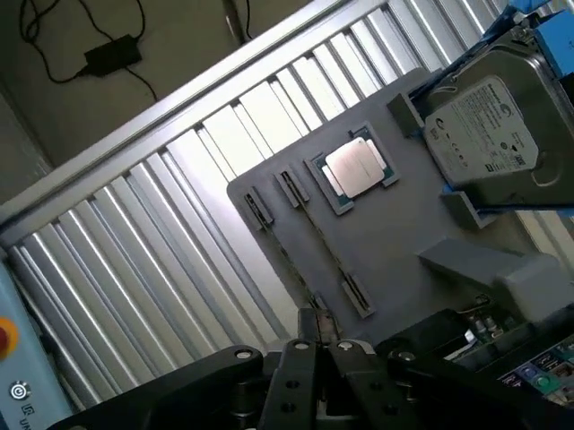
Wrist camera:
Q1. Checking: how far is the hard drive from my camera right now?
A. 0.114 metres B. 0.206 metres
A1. B

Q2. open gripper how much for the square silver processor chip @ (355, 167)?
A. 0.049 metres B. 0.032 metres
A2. A

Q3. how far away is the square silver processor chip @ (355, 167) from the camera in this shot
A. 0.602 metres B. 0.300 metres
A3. B

